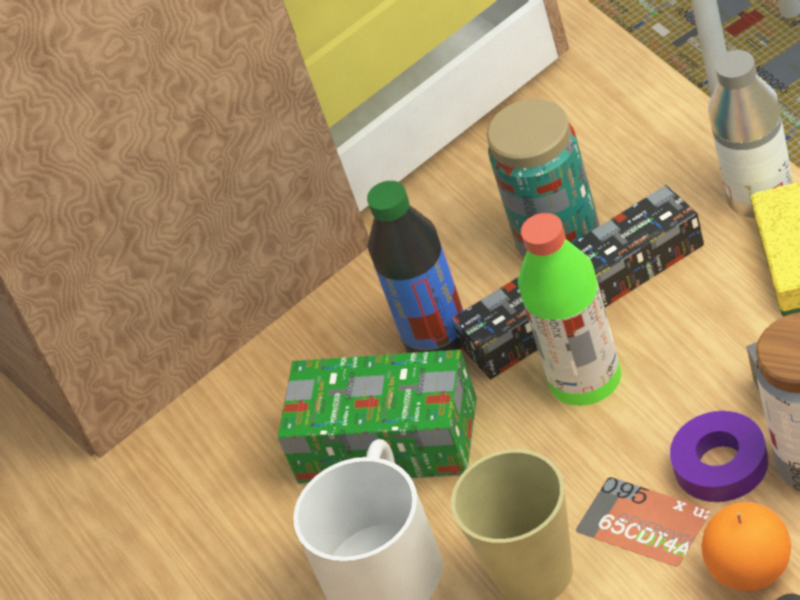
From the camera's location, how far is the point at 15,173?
1.788 m

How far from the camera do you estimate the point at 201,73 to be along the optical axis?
6.089ft

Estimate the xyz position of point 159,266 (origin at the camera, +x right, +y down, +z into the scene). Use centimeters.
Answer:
(-18.6, -2.6, 192.5)

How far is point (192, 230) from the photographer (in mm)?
1929

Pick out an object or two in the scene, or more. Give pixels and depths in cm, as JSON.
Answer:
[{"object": "jar", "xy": [540, 168], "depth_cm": 192.0}]

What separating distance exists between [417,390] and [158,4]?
0.347 meters

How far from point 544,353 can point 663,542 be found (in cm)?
17.4

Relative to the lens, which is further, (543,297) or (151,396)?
(151,396)

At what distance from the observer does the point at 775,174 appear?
1.956 metres

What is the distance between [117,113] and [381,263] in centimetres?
23.2

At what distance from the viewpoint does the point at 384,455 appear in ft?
6.077

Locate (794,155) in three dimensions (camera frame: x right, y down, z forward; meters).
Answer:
(0.499, -0.183, 3.143)

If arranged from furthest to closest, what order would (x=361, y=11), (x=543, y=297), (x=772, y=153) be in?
(x=361, y=11)
(x=772, y=153)
(x=543, y=297)

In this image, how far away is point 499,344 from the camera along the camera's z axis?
6.303 ft

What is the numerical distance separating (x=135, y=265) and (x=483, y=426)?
0.295 meters

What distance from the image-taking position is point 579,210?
1965 millimetres

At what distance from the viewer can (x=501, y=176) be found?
6.357 ft

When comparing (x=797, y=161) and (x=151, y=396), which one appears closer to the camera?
(x=151, y=396)
